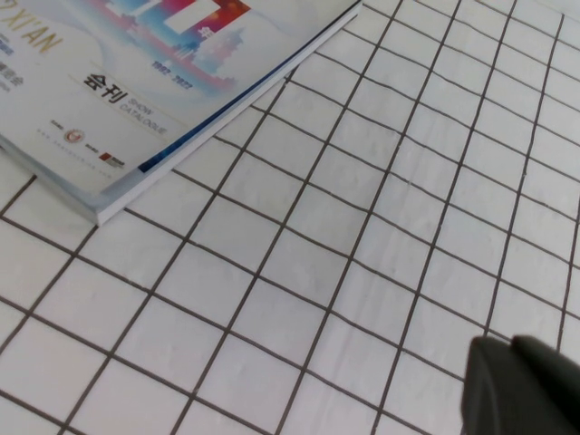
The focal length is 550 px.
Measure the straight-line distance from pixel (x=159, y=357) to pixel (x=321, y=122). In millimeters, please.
199 mm.
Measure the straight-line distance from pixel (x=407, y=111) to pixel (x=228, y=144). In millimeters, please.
144 mm.
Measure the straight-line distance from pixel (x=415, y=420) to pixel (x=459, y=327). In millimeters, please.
66 mm.
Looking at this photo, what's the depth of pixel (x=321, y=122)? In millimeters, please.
394 mm.
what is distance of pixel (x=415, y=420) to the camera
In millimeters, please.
306 mm.
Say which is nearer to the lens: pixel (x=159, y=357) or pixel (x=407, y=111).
Pixel (x=159, y=357).
